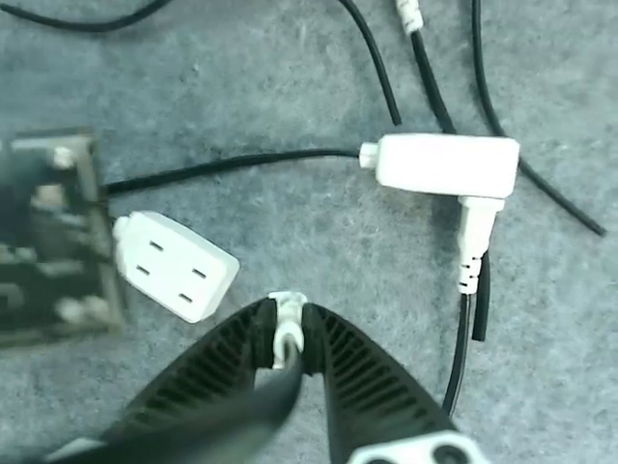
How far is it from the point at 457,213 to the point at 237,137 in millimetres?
100

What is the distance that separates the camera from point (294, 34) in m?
0.187

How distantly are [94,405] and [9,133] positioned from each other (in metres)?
0.133

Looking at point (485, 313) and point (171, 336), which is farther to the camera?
point (171, 336)

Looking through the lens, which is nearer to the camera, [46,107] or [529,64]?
[529,64]

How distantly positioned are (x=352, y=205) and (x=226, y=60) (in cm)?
8.4

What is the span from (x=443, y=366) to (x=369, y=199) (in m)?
0.079

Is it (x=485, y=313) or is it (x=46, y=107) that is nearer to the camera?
(x=485, y=313)

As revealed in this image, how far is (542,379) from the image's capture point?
185 mm

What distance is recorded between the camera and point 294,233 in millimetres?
192

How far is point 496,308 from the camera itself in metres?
0.185

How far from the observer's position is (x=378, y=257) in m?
0.188

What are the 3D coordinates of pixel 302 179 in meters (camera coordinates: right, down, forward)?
(-0.008, -0.023, 0.190)

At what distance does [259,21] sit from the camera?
188mm

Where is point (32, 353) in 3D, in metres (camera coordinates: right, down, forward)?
(-0.138, 0.058, 0.209)

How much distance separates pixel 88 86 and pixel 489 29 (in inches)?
6.91

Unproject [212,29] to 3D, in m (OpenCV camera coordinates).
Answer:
(-0.047, -0.088, 0.190)

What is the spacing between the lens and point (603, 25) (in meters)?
0.174

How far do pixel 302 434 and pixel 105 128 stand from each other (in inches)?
6.49

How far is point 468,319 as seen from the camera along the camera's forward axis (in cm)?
17.8

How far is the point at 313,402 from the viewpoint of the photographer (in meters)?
0.196
